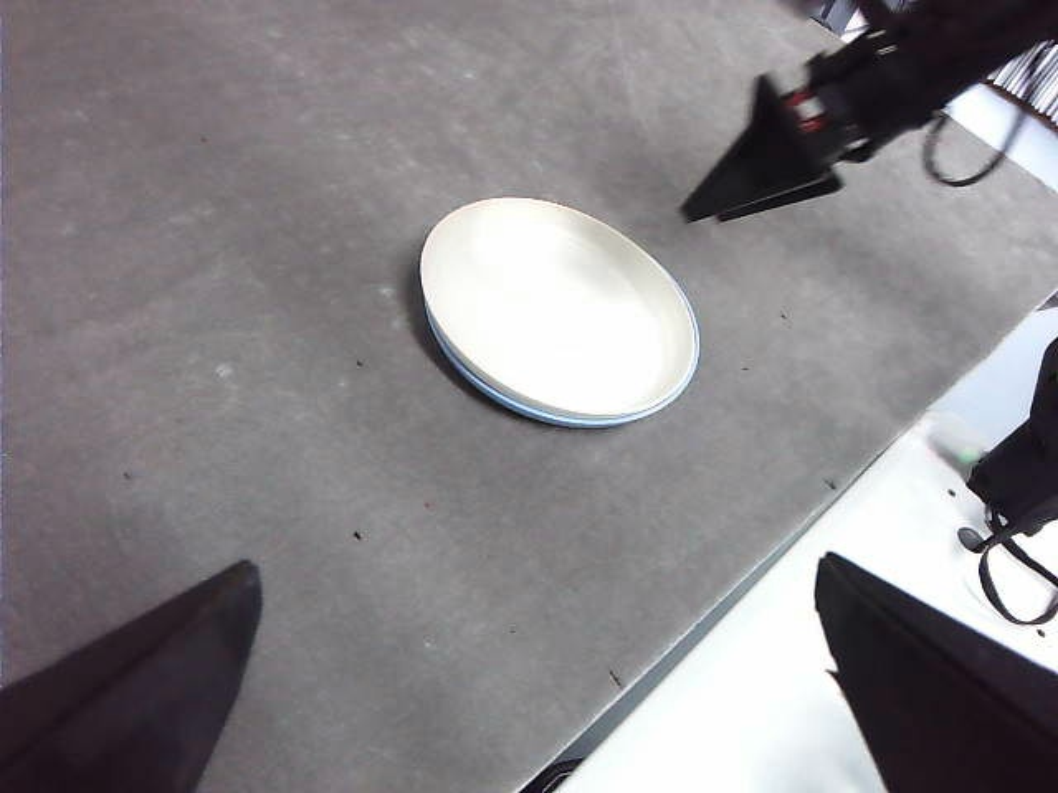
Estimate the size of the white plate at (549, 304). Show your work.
Real size ≈ 20.2 cm
Edge pixels: (424, 245), (691, 378)
Size in pixels = √((691 − 424)² + (378 − 245)²) = 298 px
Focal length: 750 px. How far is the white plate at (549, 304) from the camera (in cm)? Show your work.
Distance from the camera = focal length × real size ÷ size in pixels = 750 × 20.2 ÷ 298 = 50.8 cm
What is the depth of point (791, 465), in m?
0.523
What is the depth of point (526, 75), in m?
0.748
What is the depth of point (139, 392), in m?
0.431
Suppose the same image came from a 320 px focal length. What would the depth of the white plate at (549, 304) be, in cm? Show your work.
Distance from the camera = focal length × real size ÷ size in pixels = 320 × 20.2 ÷ 298 = 21.7 cm
